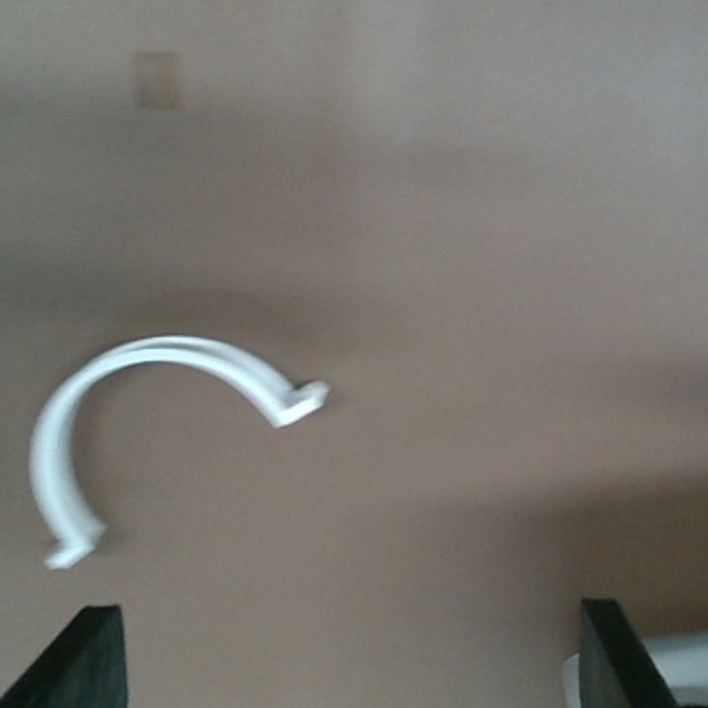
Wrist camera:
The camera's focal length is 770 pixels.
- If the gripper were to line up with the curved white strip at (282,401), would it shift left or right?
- left
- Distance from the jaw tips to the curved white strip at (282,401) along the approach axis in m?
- about 0.28 meters
